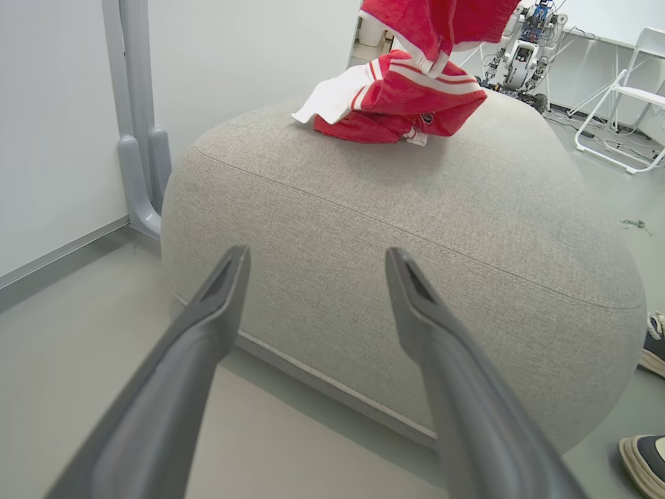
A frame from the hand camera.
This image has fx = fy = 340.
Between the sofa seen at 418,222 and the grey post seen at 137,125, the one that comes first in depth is the sofa.
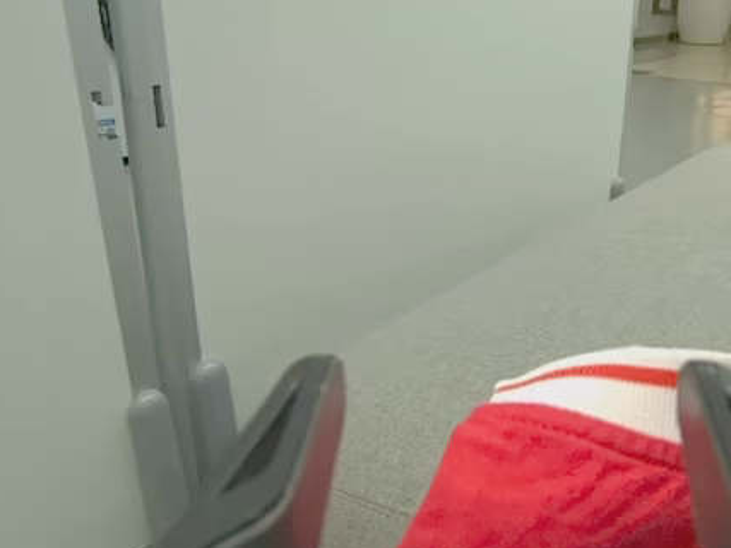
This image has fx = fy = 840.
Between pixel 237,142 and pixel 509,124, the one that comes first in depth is pixel 237,142.
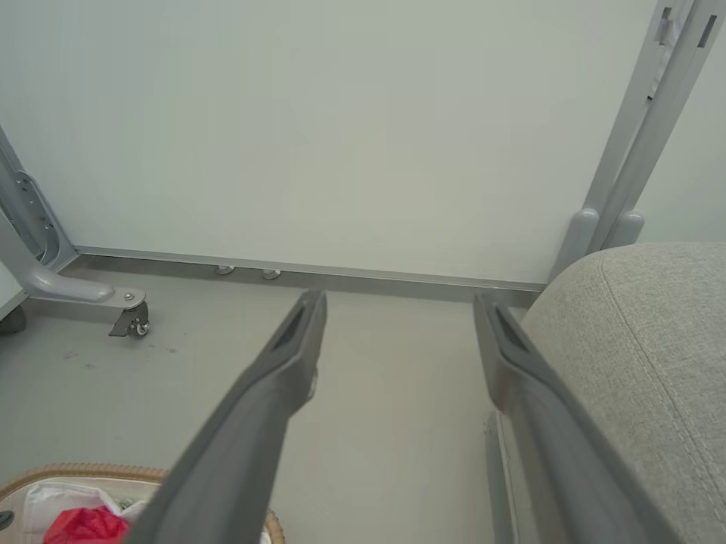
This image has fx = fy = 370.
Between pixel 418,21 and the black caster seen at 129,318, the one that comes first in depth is pixel 418,21.
